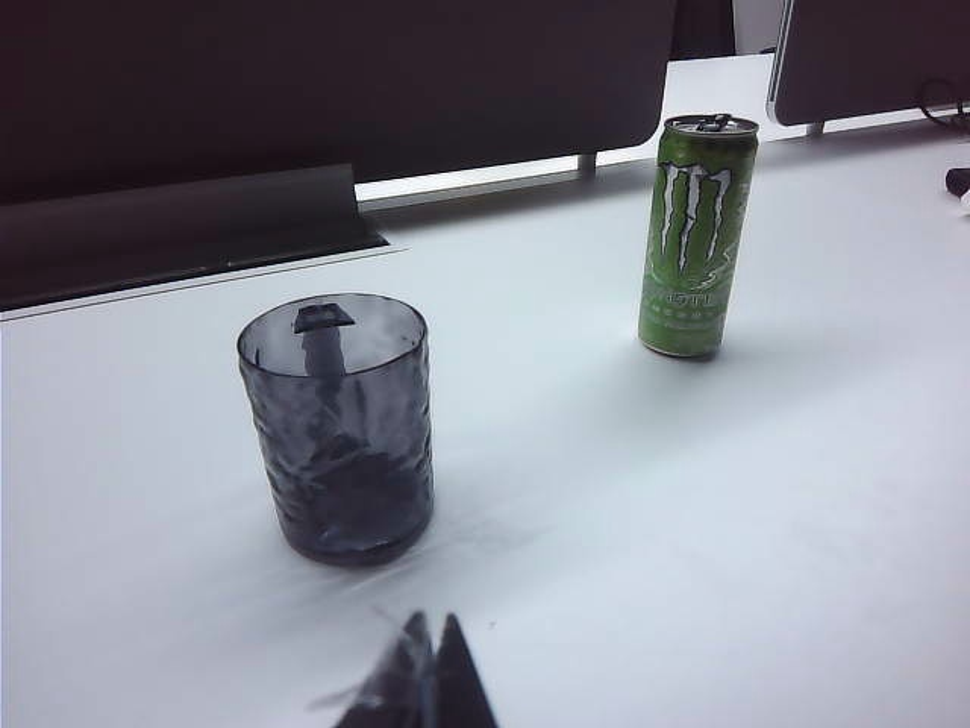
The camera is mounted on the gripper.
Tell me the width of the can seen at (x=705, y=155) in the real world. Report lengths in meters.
About 0.054 m.
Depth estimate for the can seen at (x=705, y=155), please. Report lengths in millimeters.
About 391 mm.
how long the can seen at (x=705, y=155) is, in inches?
About 5.8 in.
